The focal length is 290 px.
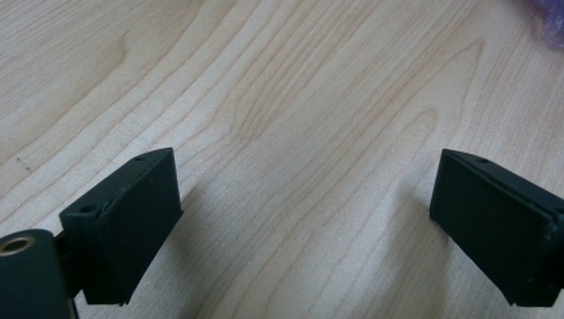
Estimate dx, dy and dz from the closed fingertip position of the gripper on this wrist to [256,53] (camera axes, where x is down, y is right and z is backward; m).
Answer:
(-0.055, -0.021, -0.016)

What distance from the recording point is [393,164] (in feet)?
0.349

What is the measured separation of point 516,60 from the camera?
0.421ft

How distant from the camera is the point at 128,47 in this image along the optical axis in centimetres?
13.1

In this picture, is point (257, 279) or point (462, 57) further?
point (462, 57)

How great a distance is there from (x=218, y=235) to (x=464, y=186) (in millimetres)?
74

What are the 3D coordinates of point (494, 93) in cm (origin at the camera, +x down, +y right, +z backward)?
(-2.8, 8.9, -12.0)

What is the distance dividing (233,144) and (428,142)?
0.245 feet

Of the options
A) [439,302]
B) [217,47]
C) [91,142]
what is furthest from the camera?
[217,47]

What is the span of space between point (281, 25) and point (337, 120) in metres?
0.057

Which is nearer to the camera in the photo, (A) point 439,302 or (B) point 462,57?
(A) point 439,302

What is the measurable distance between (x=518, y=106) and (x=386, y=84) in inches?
2.12

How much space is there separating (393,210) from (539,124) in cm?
7.3

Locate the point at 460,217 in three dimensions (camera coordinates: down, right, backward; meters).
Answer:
(0.016, 0.049, -0.078)

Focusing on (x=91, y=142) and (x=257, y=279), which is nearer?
(x=257, y=279)

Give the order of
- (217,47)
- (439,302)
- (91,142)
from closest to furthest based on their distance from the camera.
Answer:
(439,302), (91,142), (217,47)

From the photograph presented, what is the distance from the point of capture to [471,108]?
0.384 feet

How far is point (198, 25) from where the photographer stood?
137mm

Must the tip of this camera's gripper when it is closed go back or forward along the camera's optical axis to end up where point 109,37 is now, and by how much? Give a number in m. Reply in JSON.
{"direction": "forward", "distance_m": 0.020}

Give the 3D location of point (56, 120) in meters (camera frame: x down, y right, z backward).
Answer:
(-0.016, -0.090, -0.115)

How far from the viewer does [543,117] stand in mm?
115

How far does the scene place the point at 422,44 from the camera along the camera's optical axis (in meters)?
0.132

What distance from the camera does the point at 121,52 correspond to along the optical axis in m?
0.129

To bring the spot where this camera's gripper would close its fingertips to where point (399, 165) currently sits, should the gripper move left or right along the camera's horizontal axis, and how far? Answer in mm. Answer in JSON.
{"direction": "right", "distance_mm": 34}

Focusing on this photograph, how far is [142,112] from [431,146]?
0.114 meters

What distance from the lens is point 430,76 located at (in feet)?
0.407

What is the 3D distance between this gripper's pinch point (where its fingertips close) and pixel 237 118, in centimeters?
3.6
